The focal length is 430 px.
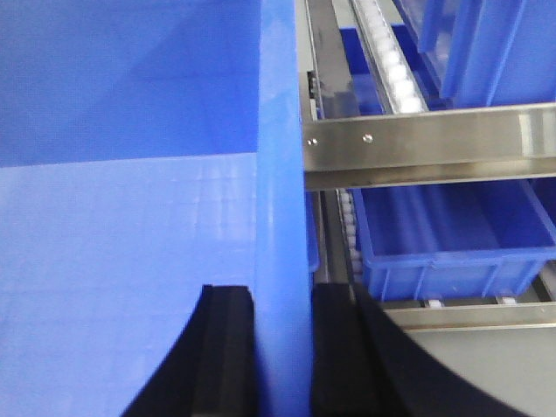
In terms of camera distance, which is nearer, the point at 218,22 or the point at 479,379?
the point at 218,22

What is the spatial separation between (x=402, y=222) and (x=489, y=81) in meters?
0.55

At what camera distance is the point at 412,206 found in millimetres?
971

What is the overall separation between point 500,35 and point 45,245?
42.1cm

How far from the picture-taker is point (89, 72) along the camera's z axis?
0.27 meters

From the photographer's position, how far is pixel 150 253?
1.004 feet

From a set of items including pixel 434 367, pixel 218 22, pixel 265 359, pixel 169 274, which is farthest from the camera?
pixel 169 274

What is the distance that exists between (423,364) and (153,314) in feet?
0.77

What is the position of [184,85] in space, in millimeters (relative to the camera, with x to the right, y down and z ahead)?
(-62, -82, 285)

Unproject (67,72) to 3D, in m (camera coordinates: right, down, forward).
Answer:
(-0.133, -0.086, 0.272)

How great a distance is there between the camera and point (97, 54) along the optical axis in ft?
0.85

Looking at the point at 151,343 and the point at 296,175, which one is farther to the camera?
the point at 151,343

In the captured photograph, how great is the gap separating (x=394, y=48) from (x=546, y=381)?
0.86 meters

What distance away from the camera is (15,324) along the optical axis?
0.29 meters

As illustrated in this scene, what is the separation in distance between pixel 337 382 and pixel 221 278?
0.21m

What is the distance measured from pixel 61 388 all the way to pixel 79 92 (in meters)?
0.19

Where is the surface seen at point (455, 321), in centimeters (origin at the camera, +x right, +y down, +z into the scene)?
(38.3, 24.3, 94.6)

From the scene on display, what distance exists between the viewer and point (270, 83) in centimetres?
16.8

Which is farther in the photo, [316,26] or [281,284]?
[316,26]

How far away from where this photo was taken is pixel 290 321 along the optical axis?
0.340 feet

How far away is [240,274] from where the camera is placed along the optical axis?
29.1 cm

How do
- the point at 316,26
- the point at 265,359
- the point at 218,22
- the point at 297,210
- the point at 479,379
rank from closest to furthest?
the point at 265,359
the point at 297,210
the point at 218,22
the point at 316,26
the point at 479,379

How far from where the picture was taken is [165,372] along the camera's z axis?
8.0cm
